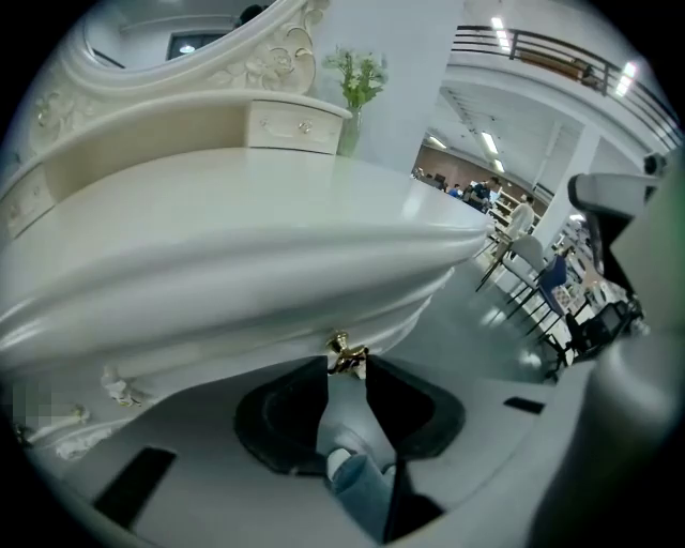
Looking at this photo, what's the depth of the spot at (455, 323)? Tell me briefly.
Looking through the camera, the spot at (455, 323) is about 43.8 in away.
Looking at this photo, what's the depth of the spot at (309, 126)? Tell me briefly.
Looking through the camera, the spot at (309, 126) is about 8.4 in away.
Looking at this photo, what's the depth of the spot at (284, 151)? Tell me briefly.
Looking through the camera, the spot at (284, 151) is about 8.5 in away.
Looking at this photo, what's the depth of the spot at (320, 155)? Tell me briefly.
Looking through the camera, the spot at (320, 155) is about 8.4 in away.
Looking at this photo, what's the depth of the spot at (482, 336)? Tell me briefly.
Looking through the camera, the spot at (482, 336) is about 40.8 in away.
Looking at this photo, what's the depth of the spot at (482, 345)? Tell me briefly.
Looking through the camera, the spot at (482, 345) is about 38.4 in away.
